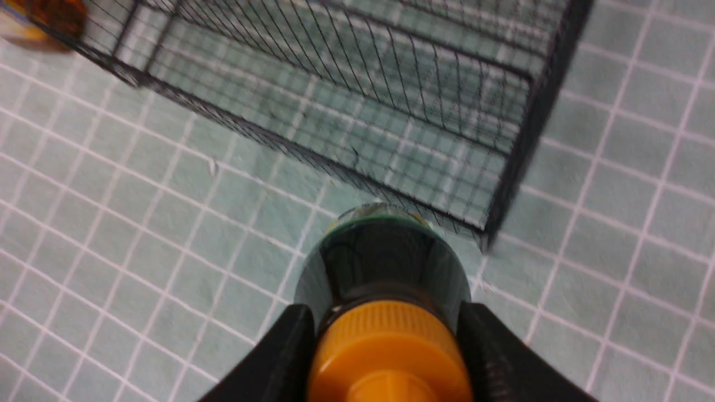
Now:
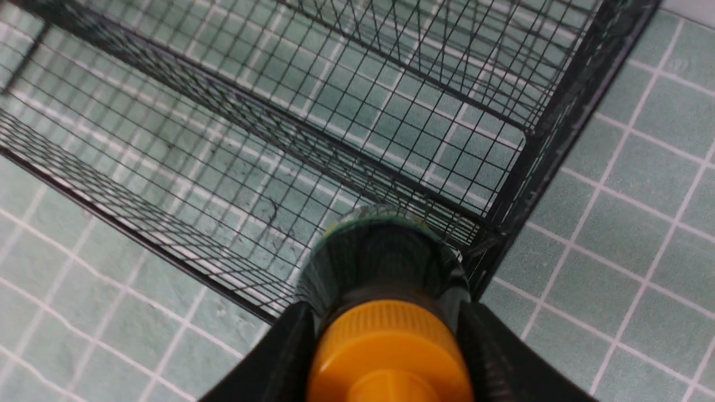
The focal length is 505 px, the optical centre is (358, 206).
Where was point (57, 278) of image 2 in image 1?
[194, 229]
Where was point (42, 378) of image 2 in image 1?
[187, 307]
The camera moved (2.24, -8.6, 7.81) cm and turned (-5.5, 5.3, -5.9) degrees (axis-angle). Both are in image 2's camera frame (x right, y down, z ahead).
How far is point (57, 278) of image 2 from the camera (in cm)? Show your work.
Match in image 1: (194, 229)
Lens distortion: small
Corrected for the turn = (194, 229) rotated by (5.5, -5.3, 5.9) degrees = (141, 160)
Disparity in y = 160 - 278 = -118 px
Pixels from centre = 160 - 206 = -46 px
Depth = (focal length * move down - pixels from centre * move ahead) / disparity = (505 * (-8.6) - (-46) * 7.81) / (-118) = (-4343 - (-359.26)) / (-118) = -3983.74 / (-118) = 33.8 cm
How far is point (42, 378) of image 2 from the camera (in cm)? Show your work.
Match in image 1: (187, 307)
Lens distortion: small
Corrected for the turn = (187, 307) rotated by (5.5, -5.3, 5.9) degrees = (128, 239)
Disparity in y = 239 - 378 = -139 px
Pixels from centre = 239 - 206 = 33 px
Depth = (focal length * move down - pixels from centre * move ahead) / disparity = (505 * (-8.6) - 33 * 7.81) / (-139) = (-4343 - 257.73) / (-139) = -4600.73 / (-139) = 33.1 cm
